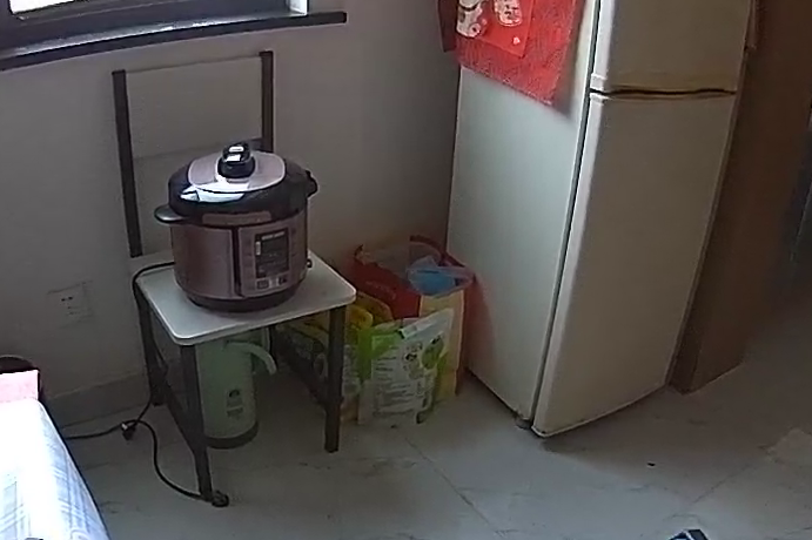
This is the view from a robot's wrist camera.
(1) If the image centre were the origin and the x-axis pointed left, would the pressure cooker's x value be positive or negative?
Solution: positive
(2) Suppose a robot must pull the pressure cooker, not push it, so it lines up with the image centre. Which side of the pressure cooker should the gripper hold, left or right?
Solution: right
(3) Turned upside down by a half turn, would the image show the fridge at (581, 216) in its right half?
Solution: no
